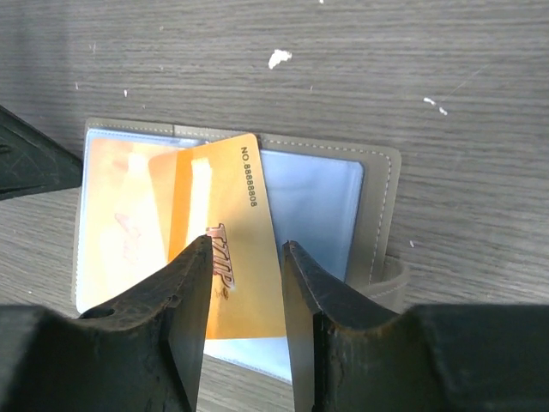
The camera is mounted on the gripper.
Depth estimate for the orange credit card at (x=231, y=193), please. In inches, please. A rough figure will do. I'd say 6in.
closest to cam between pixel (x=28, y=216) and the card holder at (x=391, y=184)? Pretty sure it's the card holder at (x=391, y=184).
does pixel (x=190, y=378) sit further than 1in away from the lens yep
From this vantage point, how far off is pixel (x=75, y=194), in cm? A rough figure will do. It's about 20cm away.
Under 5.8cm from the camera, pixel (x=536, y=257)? nope
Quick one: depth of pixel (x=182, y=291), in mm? 91mm, roughly.
